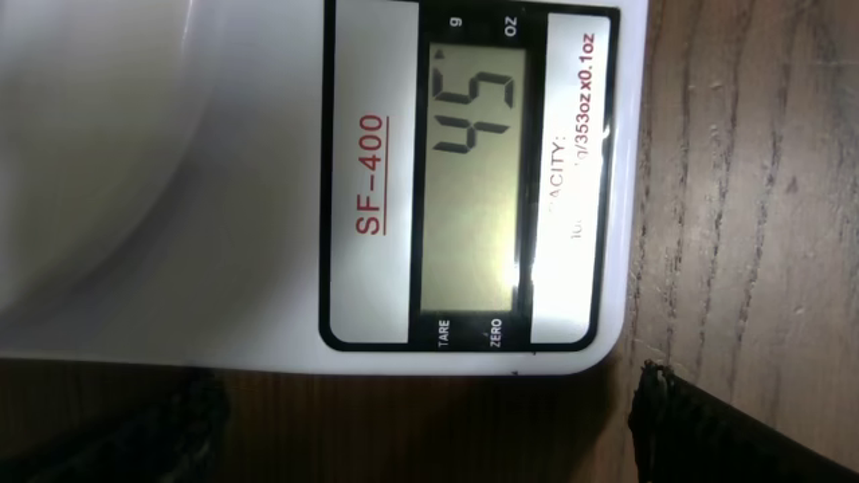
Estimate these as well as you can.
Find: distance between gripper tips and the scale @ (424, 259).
The distance separating the scale from the fingertips is 3.1 centimeters.
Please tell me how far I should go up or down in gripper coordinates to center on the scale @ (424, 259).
In gripper coordinates, the vertical correction needed to align with the scale @ (424, 259) is 3.0 centimeters up.
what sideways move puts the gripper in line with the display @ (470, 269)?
The left/right gap between the gripper fingers and the display measures 0.9 centimeters to the right.
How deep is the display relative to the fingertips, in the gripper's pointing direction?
Along the gripper's pointing direction, the display lies ahead of the fingertips by 0.6 centimeters.
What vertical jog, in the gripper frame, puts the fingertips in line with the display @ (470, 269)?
The gripper's vertical error to the display @ (470, 269), expressed in its own frame, is 2.8 centimeters up.
